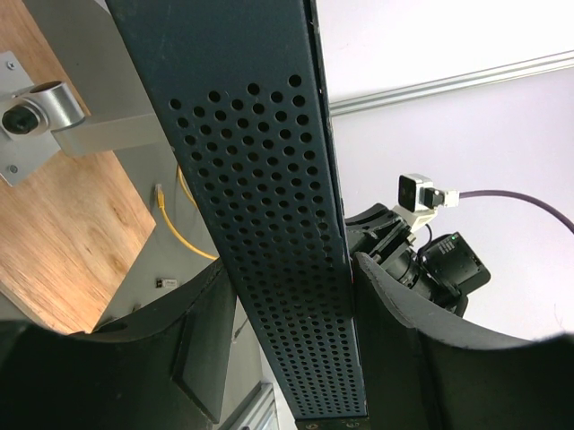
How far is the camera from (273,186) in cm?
10.1

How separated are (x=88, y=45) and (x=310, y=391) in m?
0.513

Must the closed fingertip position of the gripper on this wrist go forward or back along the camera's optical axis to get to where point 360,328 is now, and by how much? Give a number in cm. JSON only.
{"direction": "back", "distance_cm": 4.0}

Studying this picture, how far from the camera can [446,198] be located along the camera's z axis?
41.9 cm

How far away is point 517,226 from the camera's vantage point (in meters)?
0.879

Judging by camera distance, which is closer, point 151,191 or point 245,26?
point 245,26

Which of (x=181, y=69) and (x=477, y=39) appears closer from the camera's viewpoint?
(x=181, y=69)

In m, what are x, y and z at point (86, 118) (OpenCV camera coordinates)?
(-0.197, -0.093, 0.333)

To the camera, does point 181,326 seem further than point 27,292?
No

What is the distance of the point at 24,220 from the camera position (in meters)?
0.331

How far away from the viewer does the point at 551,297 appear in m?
0.854

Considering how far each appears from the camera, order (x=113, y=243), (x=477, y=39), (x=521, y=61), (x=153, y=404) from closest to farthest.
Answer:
(x=153, y=404) < (x=113, y=243) < (x=477, y=39) < (x=521, y=61)

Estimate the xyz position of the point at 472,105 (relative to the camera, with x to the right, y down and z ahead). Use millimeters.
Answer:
(479, -293, 922)

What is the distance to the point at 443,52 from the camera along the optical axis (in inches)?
34.00

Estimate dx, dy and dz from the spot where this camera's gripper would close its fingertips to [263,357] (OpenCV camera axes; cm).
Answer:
(-7.7, 36.3, 78.7)

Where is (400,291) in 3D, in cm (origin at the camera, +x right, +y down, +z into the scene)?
(3.1, 2.2, 9.9)

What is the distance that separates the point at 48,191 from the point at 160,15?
1.197 ft

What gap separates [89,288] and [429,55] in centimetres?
88.8

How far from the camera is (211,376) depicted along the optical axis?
3.71 inches

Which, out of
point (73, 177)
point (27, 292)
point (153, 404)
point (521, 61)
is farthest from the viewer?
point (521, 61)

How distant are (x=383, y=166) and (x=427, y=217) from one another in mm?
543

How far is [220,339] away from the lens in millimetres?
105

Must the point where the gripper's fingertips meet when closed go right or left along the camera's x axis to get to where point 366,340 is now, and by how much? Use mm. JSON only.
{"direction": "right", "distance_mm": 21}

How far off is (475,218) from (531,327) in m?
0.296

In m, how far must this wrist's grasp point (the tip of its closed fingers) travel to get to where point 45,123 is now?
0.294

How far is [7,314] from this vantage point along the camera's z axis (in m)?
0.312

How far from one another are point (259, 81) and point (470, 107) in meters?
1.002
